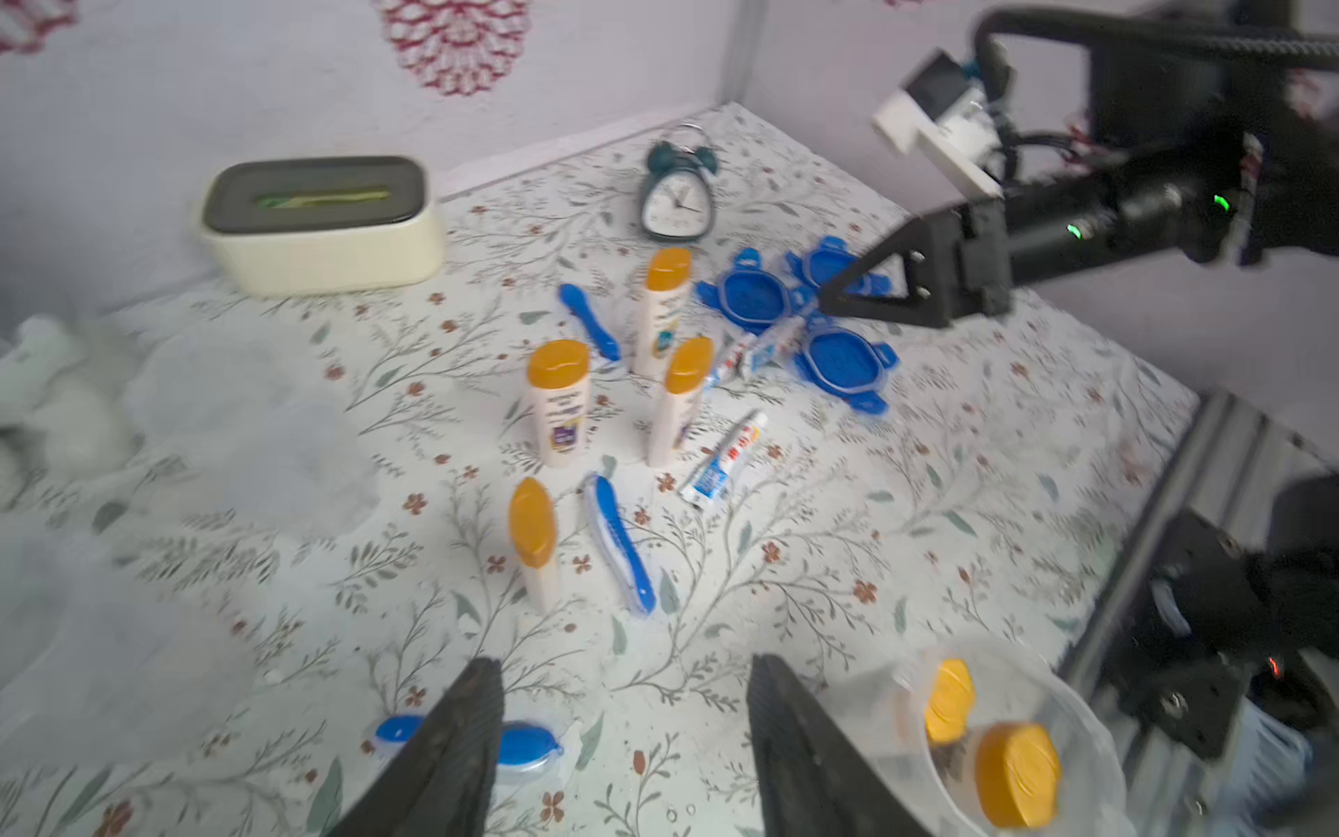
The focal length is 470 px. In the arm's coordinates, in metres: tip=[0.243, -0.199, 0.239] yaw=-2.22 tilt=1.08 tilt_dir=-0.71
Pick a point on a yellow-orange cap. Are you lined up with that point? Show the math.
Yellow-orange cap: pixel (532, 518)
Where the gripper would land, going straight down: (598, 735)
Error right in the image ≈ -0.041 m
Error up in the image ≈ 0.083 m
Image right, in the arm's axes = (cos(yaw), sin(yaw)) = (cos(-2.22), sin(-2.22)) = (-0.605, -0.797)
Image up, in the arm's axes = (-sin(yaw), cos(yaw)) = (0.797, -0.605)
Move = error right × image right + error up × image up = -0.041 × (-0.605, -0.797) + 0.083 × (0.797, -0.605) = (0.091, -0.018) m
New position = tip + move = (0.243, -0.199) + (0.091, -0.018) = (0.334, -0.217) m
Distance to move = √(0.091² + (-0.018)²) = 0.093 m
Lined up (within 0.02 m)? 0.093 ≥ 0.02, so no
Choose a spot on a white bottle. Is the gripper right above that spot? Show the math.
White bottle: pixel (681, 399)
Where the gripper would land, going straight down: (598, 735)
Error right in the image ≈ 0.046 m
Error up in the image ≈ 0.181 m
Image right, in the arm's axes = (cos(yaw), sin(yaw)) = (cos(-2.22), sin(-2.22)) = (-0.605, -0.797)
Image up, in the arm's axes = (-sin(yaw), cos(yaw)) = (0.797, -0.605)
Move = error right × image right + error up × image up = 0.046 × (-0.605, -0.797) + 0.181 × (0.797, -0.605) = (0.116, -0.146) m
New position = tip + move = (0.243, -0.199) + (0.116, -0.146) = (0.359, -0.345) m
Distance to move = √(0.116² + (-0.146)²) = 0.186 m
Lined up (within 0.02 m)? 0.186 ≥ 0.02, so no
